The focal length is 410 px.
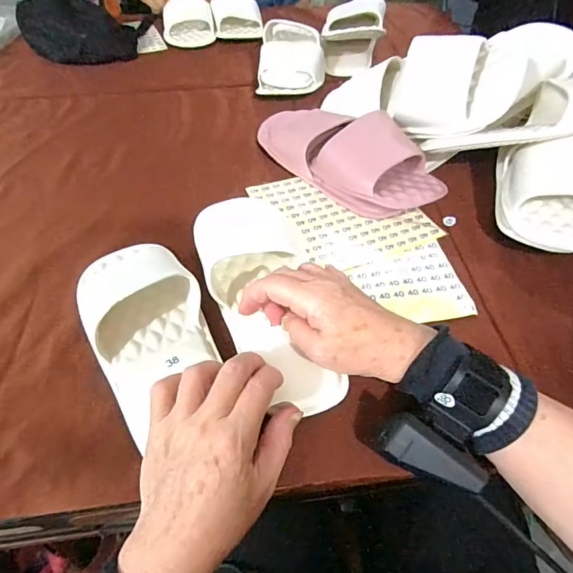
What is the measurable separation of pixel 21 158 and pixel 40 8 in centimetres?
40.0

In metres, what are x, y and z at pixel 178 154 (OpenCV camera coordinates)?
(-0.145, -0.176, 0.549)

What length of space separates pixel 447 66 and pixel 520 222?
0.619 ft

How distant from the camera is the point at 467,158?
532 mm

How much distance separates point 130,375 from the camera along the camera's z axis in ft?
1.044

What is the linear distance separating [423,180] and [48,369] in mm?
412

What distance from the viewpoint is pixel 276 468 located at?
10.54 inches

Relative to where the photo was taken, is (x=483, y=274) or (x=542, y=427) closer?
(x=542, y=427)

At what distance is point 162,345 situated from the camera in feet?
1.094

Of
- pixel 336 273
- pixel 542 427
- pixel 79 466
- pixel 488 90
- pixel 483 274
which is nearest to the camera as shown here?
pixel 542 427

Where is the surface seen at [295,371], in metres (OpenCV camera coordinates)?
(0.007, 0.067, 0.322)

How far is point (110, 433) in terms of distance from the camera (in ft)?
0.980

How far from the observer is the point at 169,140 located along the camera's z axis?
1.861ft

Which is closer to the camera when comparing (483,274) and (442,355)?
(442,355)

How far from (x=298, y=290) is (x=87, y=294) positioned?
203 millimetres

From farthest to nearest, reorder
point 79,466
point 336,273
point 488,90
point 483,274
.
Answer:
point 488,90
point 483,274
point 336,273
point 79,466

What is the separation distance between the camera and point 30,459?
0.287m

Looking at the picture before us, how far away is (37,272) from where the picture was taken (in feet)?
1.336

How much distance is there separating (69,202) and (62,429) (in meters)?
0.283

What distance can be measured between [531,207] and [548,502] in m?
0.295

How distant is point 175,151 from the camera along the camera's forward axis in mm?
553

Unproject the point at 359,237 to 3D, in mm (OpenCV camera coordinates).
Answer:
(78, -52, 438)

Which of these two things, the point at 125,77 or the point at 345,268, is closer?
the point at 345,268
